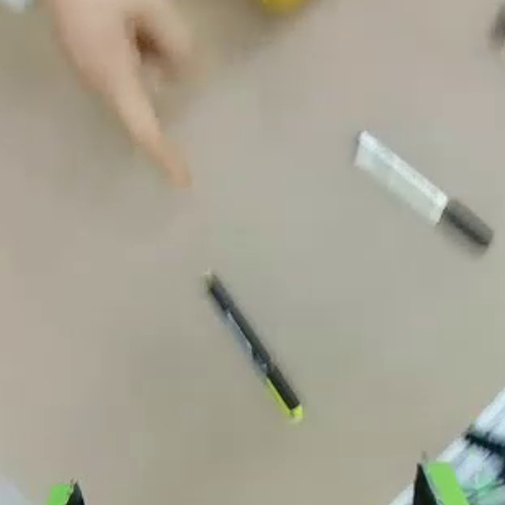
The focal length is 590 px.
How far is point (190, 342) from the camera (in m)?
0.462
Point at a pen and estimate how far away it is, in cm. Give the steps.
Location: (237, 324)
Endpoints: (206, 275), (300, 418)
Apparent span = √((300 − 206)² + (418 − 275)²) = 171 px
True span ≈ 13.5 cm
Distance = focal length × true span / apparent span = 590 × 13.5 / 171 = 46.6 cm
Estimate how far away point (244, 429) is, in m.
0.468
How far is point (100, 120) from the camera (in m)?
0.451
